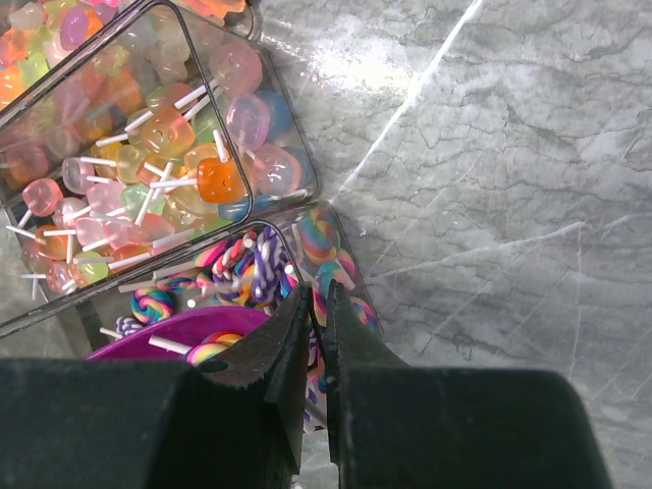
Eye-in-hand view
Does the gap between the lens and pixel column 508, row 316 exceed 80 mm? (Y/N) Y.
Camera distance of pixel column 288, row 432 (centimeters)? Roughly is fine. Depth: 7 cm.
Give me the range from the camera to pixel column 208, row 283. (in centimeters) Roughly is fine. Looks like 19 cm.
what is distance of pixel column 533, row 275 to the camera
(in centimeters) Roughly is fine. I'd say 16 cm.
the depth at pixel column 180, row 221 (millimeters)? It's about 195 mm away.
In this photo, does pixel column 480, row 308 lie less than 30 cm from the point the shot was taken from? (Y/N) Y.
